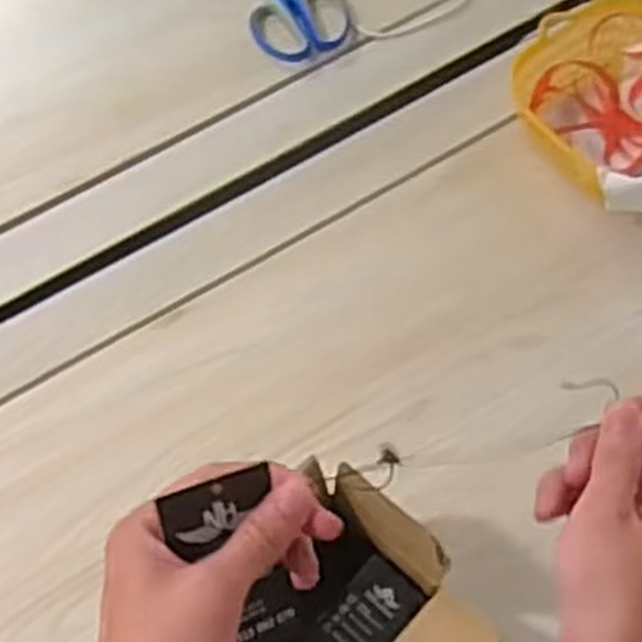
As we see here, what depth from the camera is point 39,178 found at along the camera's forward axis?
0.875 meters

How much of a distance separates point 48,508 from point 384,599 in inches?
10.49

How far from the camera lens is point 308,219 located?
856 millimetres

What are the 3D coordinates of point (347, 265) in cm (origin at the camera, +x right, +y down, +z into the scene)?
(2.2, -4.4, 83.9)

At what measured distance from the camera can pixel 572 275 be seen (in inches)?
32.72

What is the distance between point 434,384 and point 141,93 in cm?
37.2

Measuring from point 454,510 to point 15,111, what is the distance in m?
0.514

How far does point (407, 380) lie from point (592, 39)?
352mm

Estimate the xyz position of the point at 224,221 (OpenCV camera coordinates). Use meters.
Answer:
(-0.080, -0.081, 0.855)

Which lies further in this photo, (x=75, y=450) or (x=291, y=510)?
(x=75, y=450)

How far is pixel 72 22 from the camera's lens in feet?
3.112

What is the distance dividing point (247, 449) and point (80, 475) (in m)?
0.128

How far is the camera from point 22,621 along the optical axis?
71.9cm

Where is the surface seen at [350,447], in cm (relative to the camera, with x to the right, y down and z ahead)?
(2.3, 9.8, 77.4)

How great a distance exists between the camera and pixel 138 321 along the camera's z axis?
0.823 m

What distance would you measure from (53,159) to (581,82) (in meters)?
0.461

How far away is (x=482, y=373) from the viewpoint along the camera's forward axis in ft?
2.602

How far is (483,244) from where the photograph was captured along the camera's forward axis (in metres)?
0.844

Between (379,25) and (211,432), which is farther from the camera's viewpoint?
(379,25)

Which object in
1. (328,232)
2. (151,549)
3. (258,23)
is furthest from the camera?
(258,23)

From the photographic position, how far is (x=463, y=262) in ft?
2.748

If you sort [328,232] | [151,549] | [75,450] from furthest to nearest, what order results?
[328,232]
[75,450]
[151,549]
